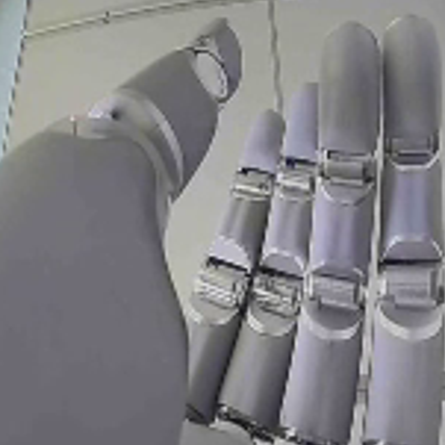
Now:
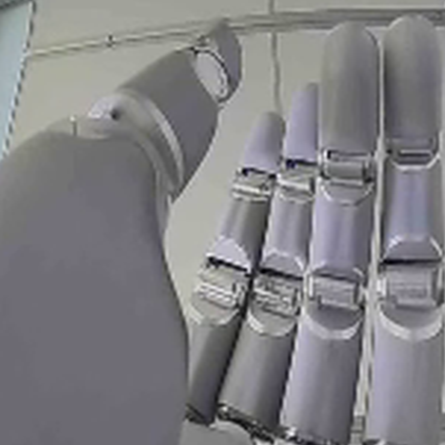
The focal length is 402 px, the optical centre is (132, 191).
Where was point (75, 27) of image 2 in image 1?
[71, 5]
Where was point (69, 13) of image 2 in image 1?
out of view
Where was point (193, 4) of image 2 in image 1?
out of view
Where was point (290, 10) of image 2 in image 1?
out of view
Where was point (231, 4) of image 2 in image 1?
out of view
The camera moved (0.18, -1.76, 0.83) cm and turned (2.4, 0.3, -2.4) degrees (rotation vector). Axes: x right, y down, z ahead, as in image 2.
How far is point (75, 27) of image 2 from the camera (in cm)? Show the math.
In image 1: (71, 5)
Lens distortion: too large to triangulate
Estimated depth ≈ 159.3 cm
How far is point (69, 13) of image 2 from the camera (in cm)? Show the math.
In image 1: out of view, so can't triangulate
Estimated depth ≈ 163.0 cm
